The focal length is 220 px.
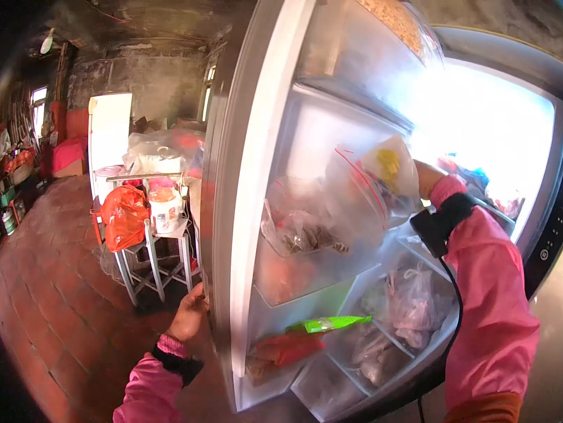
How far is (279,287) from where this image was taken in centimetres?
25.7

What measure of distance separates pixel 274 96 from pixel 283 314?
0.461 meters

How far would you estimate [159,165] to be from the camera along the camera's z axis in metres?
1.685

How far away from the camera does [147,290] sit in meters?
2.276

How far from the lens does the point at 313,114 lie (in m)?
0.271

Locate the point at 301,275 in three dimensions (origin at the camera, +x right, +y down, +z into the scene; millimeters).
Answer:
(24, 80, 263)

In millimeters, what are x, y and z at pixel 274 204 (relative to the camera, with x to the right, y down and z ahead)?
(-9, -9, 282)

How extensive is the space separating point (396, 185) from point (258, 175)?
0.190 metres

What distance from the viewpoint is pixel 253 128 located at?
0.691 feet

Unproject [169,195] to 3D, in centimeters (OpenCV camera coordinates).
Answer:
(-77.2, -11.2, 133.5)

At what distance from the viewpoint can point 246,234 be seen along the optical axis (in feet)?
0.817

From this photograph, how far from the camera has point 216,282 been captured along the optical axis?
29.7 centimetres

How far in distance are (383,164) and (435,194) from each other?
85mm

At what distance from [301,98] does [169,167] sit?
176.3 cm

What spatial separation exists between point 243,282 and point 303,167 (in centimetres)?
18.6

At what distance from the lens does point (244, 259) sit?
0.263 meters

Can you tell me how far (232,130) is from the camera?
0.675 feet

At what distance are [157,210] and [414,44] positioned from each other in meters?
1.540
